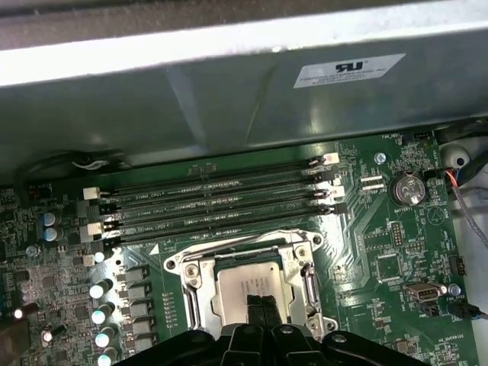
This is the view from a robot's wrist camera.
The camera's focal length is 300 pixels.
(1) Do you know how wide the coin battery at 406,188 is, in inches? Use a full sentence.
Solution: The real-world width of the coin battery at 406,188 is close to 0.9 in.
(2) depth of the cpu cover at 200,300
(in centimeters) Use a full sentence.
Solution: Along the camera's viewing axis, the cpu cover at 200,300 is 18.3 cm out.
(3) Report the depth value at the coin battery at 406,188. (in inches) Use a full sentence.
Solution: The camera is separated from the coin battery at 406,188 by 7.7 in.
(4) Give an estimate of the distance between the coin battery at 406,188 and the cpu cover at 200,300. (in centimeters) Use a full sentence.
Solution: The direct distance between the coin battery at 406,188 and the cpu cover at 200,300 works out to 15.0 cm.
